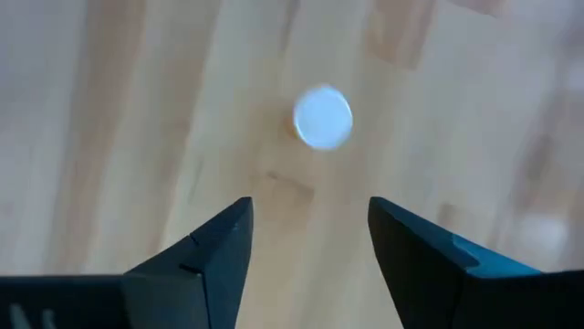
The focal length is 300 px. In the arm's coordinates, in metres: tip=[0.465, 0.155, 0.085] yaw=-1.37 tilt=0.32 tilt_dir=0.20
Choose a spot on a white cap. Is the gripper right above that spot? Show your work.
White cap: pixel (323, 117)
Spot straight below the gripper: (308, 188)
Error right in the picture ~ 0.003 m
Error up in the picture ~ 0.038 m
Picture right, in the arm's axes = (cos(yaw), sin(yaw)) = (cos(-1.37), sin(-1.37)) = (0.199, -0.980)
Picture up, in the arm's axes = (-sin(yaw), cos(yaw)) = (0.980, 0.199)
Move = error right * picture right + error up * picture up = 0.003 * (0.199, -0.980) + 0.038 * (0.980, 0.199) = (0.038, 0.005) m
Target = tip + move = (0.465, 0.155) + (0.038, 0.005) = (0.503, 0.160) m
Length of the move = sqrt(0.038**2 + 0.005**2) = 0.038 m
Lined up (within 0.02 m)? 0.038 >= 0.02, so no
